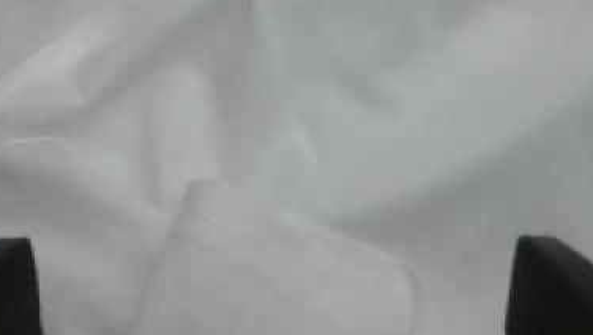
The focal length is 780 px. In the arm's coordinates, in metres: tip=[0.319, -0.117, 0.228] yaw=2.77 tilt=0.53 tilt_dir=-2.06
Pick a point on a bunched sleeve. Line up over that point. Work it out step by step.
Bunched sleeve: at (249, 329)
Going straight down, the gripper lands at: (254, 253)
Error right in the image ≈ -0.003 m
Error up in the image ≈ -0.020 m
Image right, in the arm's axes = (cos(yaw), sin(yaw)) = (cos(2.77), sin(2.77)) = (-0.932, 0.363)
Image up, in the arm's axes = (-sin(yaw), cos(yaw)) = (-0.363, -0.932)
Move = error right · image right + error up · image up = -0.003 · (-0.932, 0.363) + (-0.020) · (-0.363, -0.932) = (0.010, 0.018) m
Target = tip + move = (0.319, -0.117) + (0.010, 0.018) = (0.329, -0.099) m
Distance to move = √(0.010² + 0.018²) = 0.021 m
Lined up already (within 0.02 m)? 0.021 ≥ 0.02, so no
